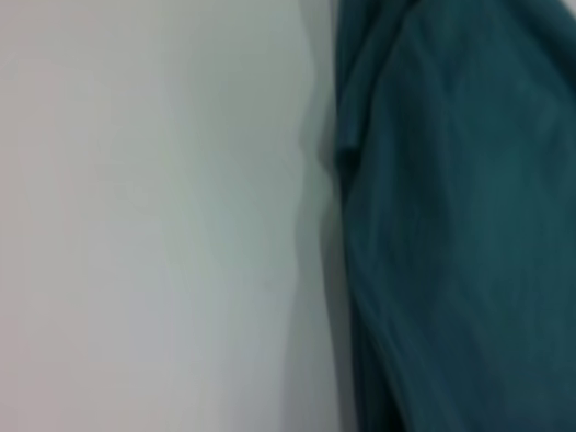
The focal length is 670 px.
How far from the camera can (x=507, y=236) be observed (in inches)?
10.79

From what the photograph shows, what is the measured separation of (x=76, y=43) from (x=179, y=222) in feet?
0.234

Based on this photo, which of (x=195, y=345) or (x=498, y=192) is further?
(x=498, y=192)

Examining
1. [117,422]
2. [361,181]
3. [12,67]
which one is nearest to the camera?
[117,422]

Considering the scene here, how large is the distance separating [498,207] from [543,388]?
0.237ft

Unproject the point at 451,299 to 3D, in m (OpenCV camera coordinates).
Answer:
(0.061, 0.031, 0.249)

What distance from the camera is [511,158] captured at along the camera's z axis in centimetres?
28.7

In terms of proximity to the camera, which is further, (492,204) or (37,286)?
(492,204)

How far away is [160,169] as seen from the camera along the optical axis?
224mm

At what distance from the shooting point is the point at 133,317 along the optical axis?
200 mm

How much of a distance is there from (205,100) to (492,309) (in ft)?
0.444

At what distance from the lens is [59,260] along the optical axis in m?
0.196

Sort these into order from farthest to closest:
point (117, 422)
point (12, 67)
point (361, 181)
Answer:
point (361, 181)
point (12, 67)
point (117, 422)

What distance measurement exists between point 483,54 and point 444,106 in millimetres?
36

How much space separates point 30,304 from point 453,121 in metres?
0.174

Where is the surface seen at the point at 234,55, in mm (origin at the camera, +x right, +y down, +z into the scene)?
(-21, -63, 262)

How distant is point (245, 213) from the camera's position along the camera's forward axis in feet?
0.769

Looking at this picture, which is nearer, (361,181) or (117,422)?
(117,422)

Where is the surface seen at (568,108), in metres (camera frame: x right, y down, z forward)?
(0.129, -0.050, 0.308)

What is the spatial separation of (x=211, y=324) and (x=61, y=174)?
0.215ft

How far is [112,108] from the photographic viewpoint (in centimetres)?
22.5

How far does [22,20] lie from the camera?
0.222m

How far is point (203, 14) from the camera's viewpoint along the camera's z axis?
0.860 feet
